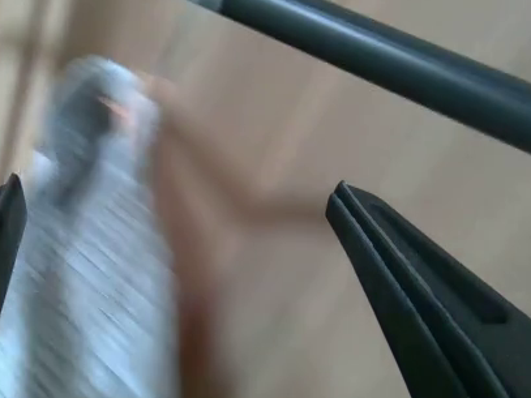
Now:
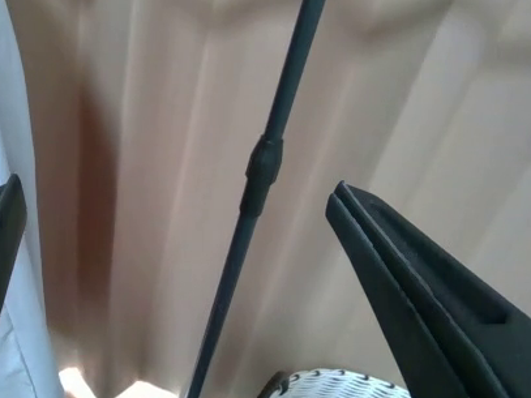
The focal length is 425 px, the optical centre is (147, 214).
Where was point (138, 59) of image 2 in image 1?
[279, 309]
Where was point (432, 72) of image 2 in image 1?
out of view
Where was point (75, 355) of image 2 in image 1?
out of view
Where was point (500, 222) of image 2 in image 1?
out of view
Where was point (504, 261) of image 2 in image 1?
out of view
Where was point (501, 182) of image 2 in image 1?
out of view
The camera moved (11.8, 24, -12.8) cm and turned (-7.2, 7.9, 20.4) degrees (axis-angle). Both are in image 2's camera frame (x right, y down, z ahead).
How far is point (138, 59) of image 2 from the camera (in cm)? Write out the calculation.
Same point in image 1: (279, 309)
Lens distortion: small
Without the rotation = (279, 309) rotated by (7.2, -7.9, -20.4) degrees = (231, 214)
Parallax in y = 214 - 59 = 155 px
Pixels from centre = 214 - 214 = 0 px
Depth = (focal length * move down - pixels from centre * move ahead) / parallax = (425 * 24 - 0 * (-12.8)) / 155 = (10200 - 0) / 155 = 10200 / 155 = 65.8 cm
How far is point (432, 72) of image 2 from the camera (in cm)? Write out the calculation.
Same point in image 1: out of view, so can't triangulate
Depth by eye ≈ 56.3 cm
